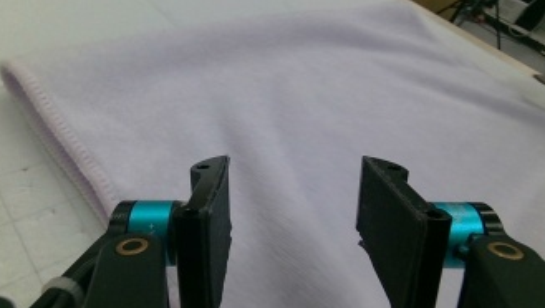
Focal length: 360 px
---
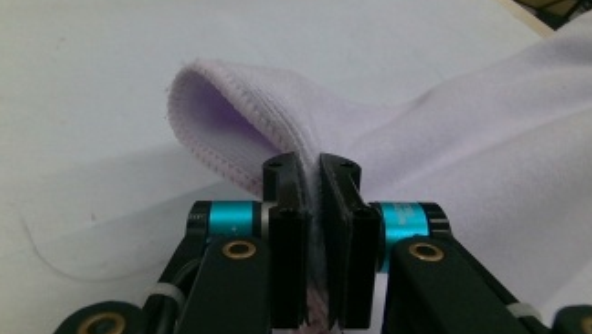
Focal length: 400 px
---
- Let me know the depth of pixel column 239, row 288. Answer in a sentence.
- Looking through the camera, pixel column 239, row 288 is about 6.0 cm away.
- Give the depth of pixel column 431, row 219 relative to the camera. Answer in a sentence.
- Along the camera's viewing axis, pixel column 431, row 219 is 8.5 cm out.
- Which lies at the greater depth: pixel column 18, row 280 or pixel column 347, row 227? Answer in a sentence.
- Seen from the camera, of pixel column 18, row 280 and pixel column 347, row 227 the further one is pixel column 18, row 280.
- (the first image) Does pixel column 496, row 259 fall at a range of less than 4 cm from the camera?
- no
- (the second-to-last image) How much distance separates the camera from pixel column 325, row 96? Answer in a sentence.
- Relative to the camera, pixel column 325, row 96 sits at a depth of 24.7 cm.
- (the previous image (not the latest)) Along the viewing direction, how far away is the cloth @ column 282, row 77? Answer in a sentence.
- Looking through the camera, the cloth @ column 282, row 77 is about 24.6 cm away.
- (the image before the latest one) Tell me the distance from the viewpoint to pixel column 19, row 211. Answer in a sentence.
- Looking through the camera, pixel column 19, row 211 is about 13.0 cm away.
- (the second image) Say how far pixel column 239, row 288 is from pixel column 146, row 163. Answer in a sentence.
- The estimated distance from pixel column 146, row 163 to pixel column 239, row 288 is 12.8 cm.
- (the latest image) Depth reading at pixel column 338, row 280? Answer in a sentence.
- The z-distance from the camera to pixel column 338, row 280 is 8.5 cm.
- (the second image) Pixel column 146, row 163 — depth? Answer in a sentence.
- Pixel column 146, row 163 sits 17.3 cm from the camera.
